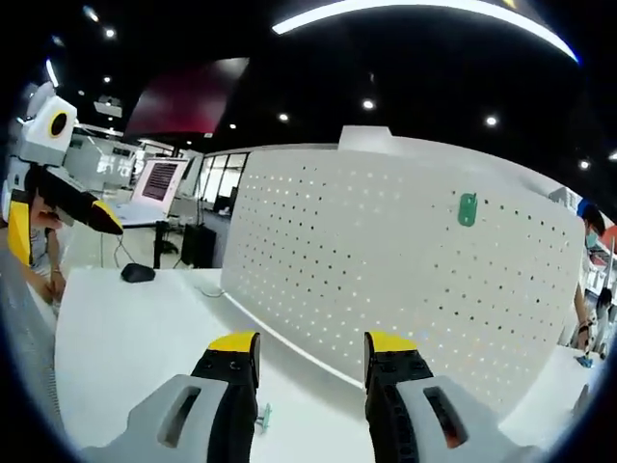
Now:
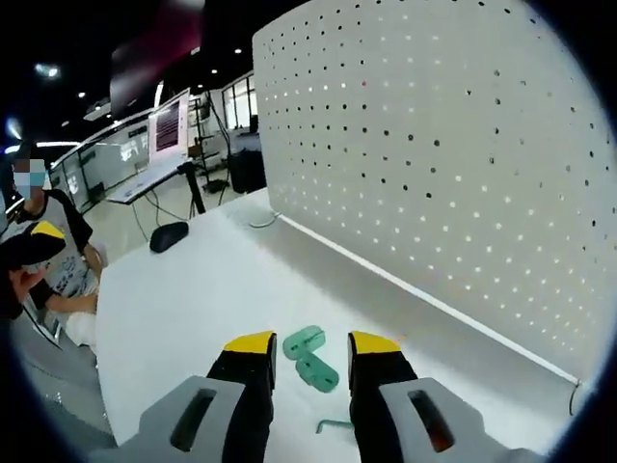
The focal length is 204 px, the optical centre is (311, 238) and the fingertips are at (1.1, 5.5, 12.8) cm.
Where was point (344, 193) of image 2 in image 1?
[283, 294]
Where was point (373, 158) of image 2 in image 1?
[311, 278]
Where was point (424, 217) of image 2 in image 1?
[344, 322]
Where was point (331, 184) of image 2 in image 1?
[274, 285]
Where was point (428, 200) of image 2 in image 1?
[349, 312]
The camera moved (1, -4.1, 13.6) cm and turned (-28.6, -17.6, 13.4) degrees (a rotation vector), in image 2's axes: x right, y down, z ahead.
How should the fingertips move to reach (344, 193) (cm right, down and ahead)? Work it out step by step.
Match in image 1: (283, 294)
Lens distortion: small
With the camera's turn undone = (283, 294) rotated by (28.6, 17.6, -13.4) degrees = (349, 188)
Parallax in x = 349 - 344 = 5 px, too small to triangulate
Estimated depth ~ 24.9 cm
Right of the camera ~ 4.1 cm
Down from the camera ~ -5.7 cm
From the fingertips = (right, down, depth) - fingertips = (4.1, -5.7, 24.9) - (1.1, 5.5, 12.8) = (3.0, -11.2, 12.1) cm
Between the fingers? no
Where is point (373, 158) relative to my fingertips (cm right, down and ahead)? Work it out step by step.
Match in image 1: (311, 278)
Lens distortion: too large to triangulate
Estimated depth ~ 19.5 cm
Right of the camera ~ 6.5 cm
Down from the camera ~ -8.4 cm
From the fingertips = (right, down, depth) - fingertips = (6.5, -8.4, 19.5) - (1.1, 5.5, 12.8) = (5.4, -13.9, 6.7) cm
Between the fingers? no
